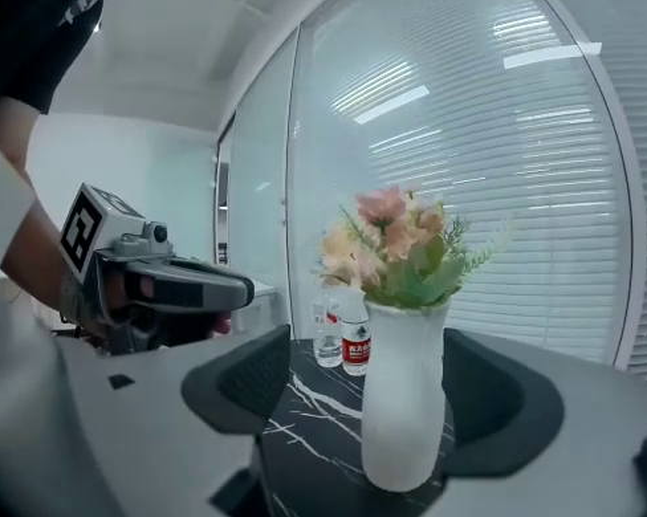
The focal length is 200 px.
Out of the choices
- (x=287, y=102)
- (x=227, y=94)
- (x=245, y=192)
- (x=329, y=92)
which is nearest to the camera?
(x=329, y=92)

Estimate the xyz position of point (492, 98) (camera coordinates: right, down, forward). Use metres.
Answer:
(0.365, -0.350, 0.259)

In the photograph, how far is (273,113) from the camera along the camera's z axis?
3.352 feet

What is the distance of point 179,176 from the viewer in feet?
7.462

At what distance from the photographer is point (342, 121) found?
2.065 ft

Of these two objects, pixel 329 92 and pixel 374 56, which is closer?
pixel 374 56

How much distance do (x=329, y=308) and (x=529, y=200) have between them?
48.5 cm

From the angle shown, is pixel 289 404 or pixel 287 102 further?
pixel 287 102

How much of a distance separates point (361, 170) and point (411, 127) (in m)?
0.206

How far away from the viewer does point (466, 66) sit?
0.913 feet

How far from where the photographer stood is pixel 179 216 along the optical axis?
232.7 centimetres

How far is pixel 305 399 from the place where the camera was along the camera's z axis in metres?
0.366

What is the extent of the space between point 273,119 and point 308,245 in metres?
0.811

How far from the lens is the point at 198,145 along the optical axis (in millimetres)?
2318

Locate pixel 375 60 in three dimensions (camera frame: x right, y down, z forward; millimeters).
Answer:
(155, -688, 481)

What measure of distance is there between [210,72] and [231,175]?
6.900 ft

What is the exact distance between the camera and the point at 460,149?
0.349m
